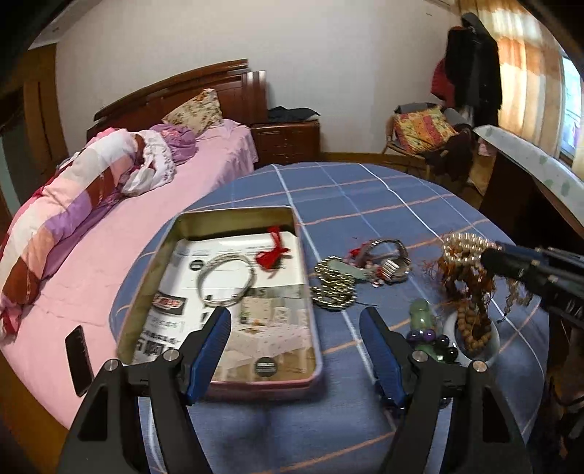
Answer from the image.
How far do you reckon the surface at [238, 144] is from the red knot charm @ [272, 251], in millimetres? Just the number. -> 1258
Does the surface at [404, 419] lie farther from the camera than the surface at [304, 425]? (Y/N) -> N
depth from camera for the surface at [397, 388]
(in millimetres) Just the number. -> 62
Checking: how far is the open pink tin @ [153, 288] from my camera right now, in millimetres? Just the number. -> 191
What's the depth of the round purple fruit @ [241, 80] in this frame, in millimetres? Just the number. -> not in the image
